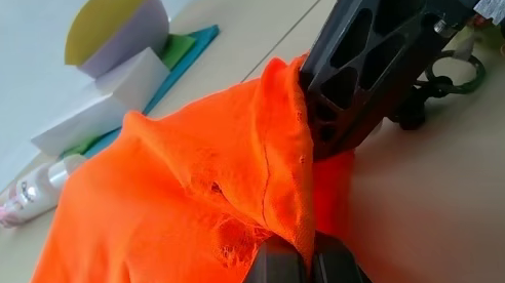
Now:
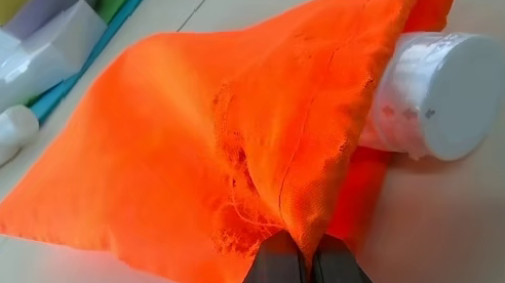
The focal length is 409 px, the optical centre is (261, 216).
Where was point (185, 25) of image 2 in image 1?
hidden
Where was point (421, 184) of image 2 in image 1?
out of view
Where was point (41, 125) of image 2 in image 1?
hidden
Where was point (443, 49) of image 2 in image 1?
moved
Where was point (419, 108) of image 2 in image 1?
moved
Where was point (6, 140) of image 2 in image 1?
[62, 185]
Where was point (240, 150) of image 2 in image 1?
moved
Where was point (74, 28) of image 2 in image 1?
[138, 75]
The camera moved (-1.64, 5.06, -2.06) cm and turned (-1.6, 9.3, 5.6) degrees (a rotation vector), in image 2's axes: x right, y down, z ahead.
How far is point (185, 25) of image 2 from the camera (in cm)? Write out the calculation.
Same point in image 1: hidden, so can't triangulate
Depth ≈ 31.8 cm
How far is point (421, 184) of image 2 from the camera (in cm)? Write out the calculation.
Same point in image 1: out of view, so can't triangulate
Depth ≈ 11.5 cm
